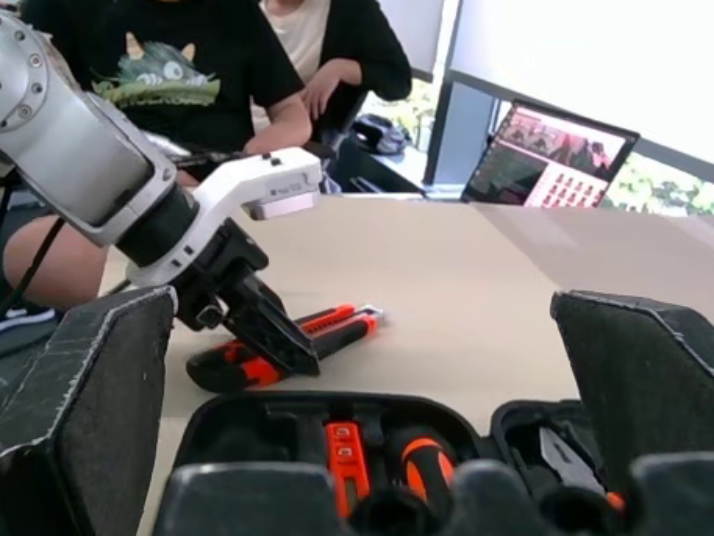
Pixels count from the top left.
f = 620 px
Q: How far off is pixel x=114, y=160 from whoever took this picture?
A: about 28.1cm
Q: If you measured straight from pixel x=649, y=202 to pixel x=222, y=8 with a ruler, what would you get?
A: about 81.6cm
Q: I need to know which of pixel x=649, y=202 and pixel x=610, y=414 is farther from the camera.
A: pixel x=649, y=202
Q: How far is pixel x=224, y=169 from me, looking through this camera?
A: about 33.4cm
Q: For this image, is the camera closer to pixel x=700, y=360 or not, when compared with pixel x=561, y=117? Reply YES or NO.
A: YES
